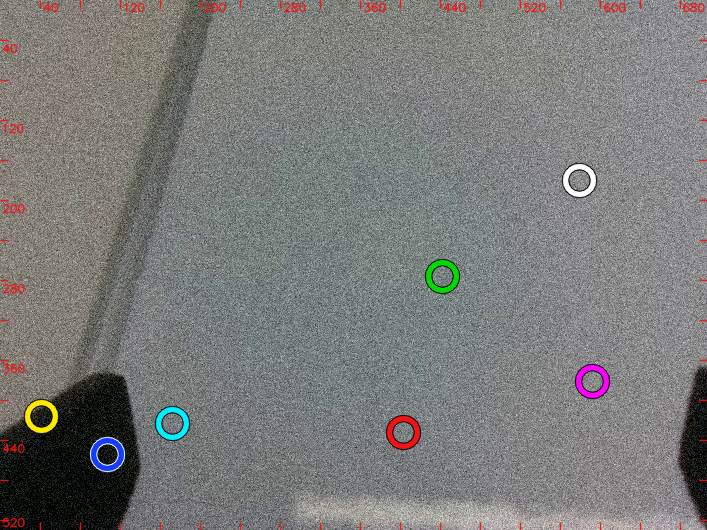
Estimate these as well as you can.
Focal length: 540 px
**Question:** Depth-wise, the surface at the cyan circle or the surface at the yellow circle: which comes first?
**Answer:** surface at the yellow circle

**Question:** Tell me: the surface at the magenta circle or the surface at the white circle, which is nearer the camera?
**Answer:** surface at the magenta circle

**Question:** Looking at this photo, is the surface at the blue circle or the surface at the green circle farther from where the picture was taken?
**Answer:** surface at the green circle

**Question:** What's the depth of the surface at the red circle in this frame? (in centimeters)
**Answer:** 34.7

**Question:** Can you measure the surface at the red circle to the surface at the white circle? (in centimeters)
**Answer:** 22.6

